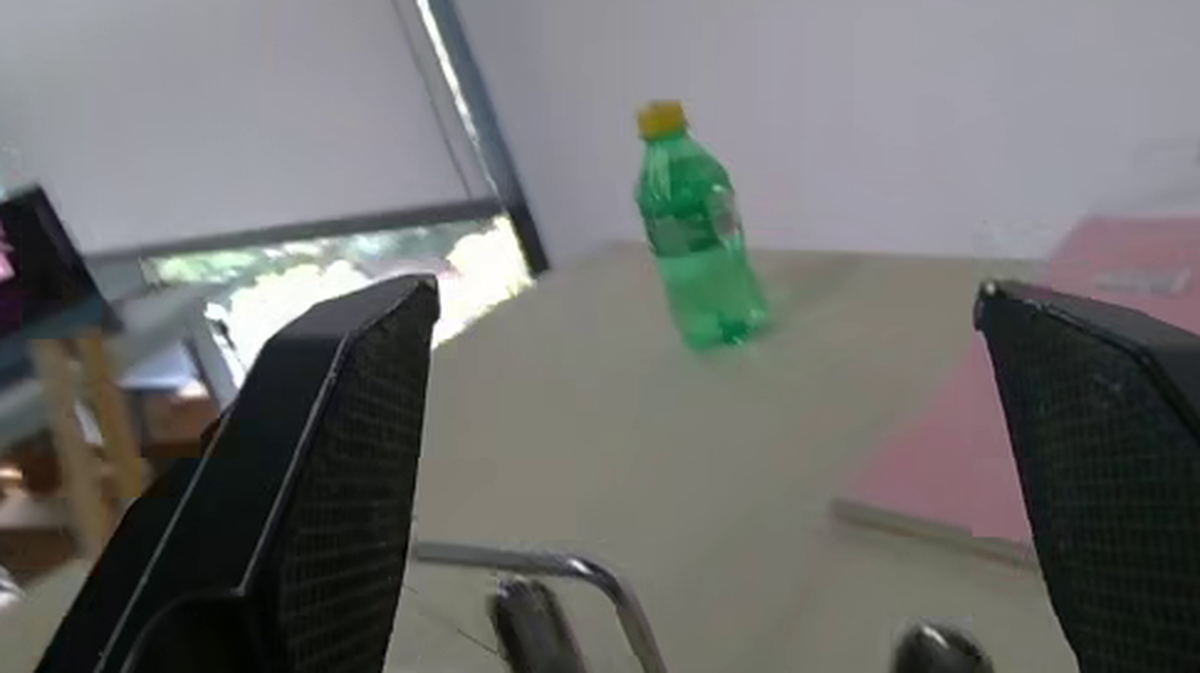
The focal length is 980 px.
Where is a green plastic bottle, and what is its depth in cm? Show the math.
Position in the image: (684, 186)
Endpoints: (656, 102), (730, 341)
Apparent span = sqrt((730 - 656)^2 + (341 - 102)^2) = 250 px
True span ≈ 16.5 cm
Depth = focal length * true span / apparent span = 980 * 16.5 / 250 = 64.7 cm
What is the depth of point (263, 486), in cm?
6.4
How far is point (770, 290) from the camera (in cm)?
69.2
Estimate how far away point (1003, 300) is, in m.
0.095
